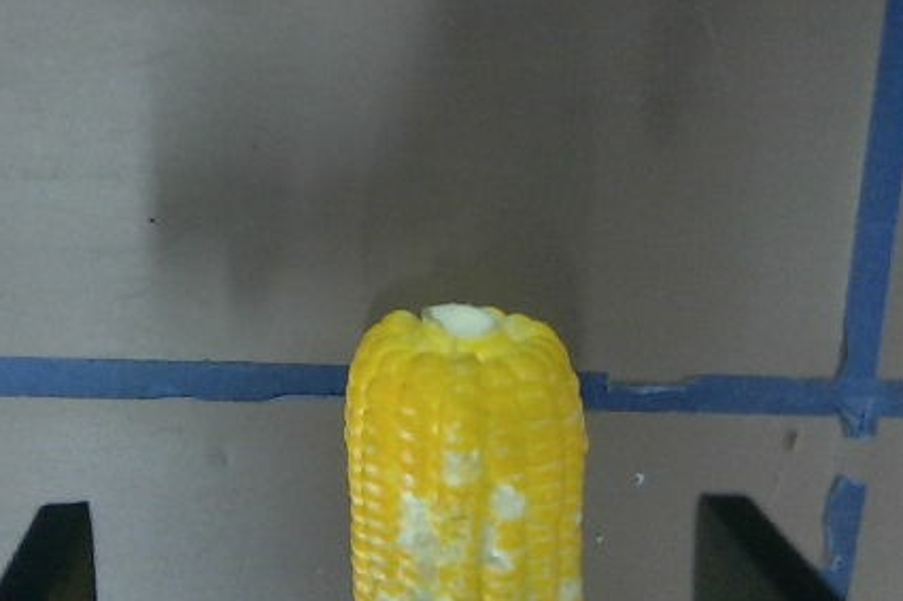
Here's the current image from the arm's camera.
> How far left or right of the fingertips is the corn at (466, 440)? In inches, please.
0.7in right
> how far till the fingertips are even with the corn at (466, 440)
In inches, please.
1.2in
